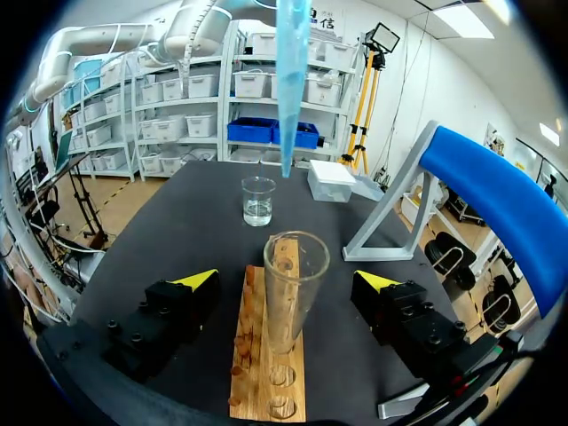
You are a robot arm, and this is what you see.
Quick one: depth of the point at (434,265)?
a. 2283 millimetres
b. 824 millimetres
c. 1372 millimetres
b
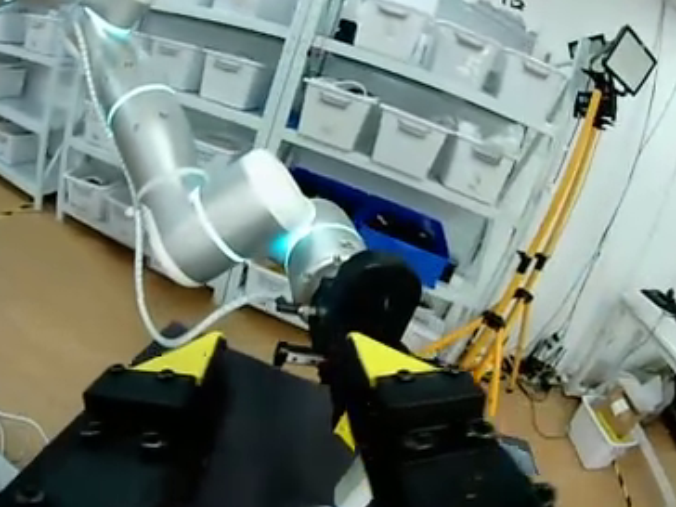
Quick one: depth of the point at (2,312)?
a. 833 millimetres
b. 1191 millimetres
b
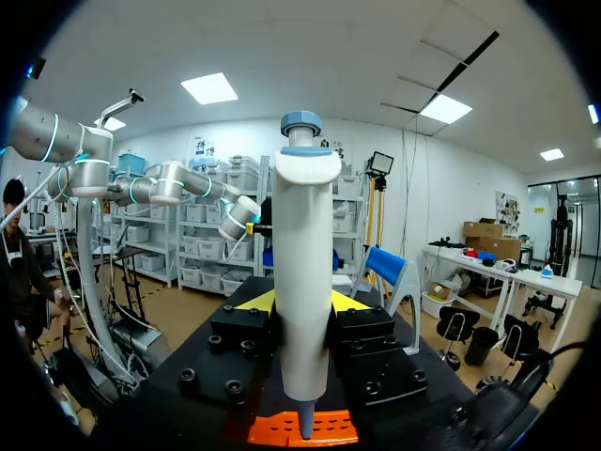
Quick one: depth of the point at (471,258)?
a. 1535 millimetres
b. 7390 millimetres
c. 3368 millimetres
a
